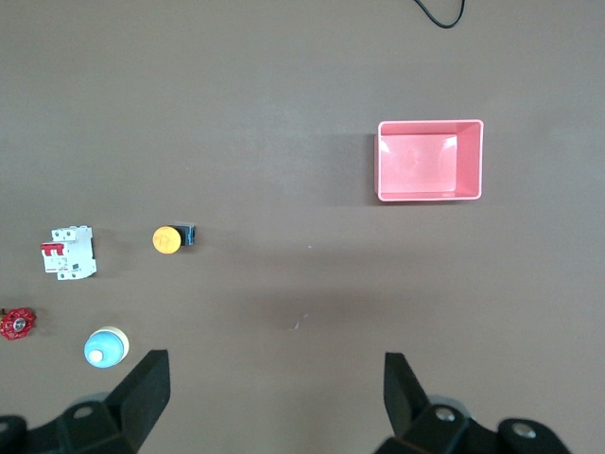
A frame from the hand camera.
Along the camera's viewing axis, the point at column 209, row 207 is 58 cm out.
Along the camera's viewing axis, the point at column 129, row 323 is 61 cm out.
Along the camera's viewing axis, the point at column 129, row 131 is 57 cm out.
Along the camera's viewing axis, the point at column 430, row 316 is 60 cm out.
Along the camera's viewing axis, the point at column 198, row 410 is 63 cm out.
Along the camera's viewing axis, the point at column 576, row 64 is 55 cm out.
